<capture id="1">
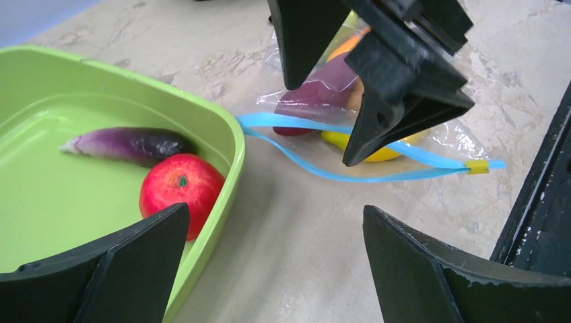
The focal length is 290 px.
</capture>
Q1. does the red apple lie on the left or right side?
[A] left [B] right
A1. A

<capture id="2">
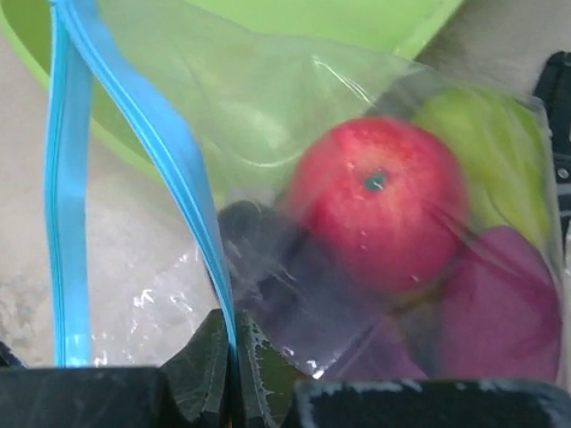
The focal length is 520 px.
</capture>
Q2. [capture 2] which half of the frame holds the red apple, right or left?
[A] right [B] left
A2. A

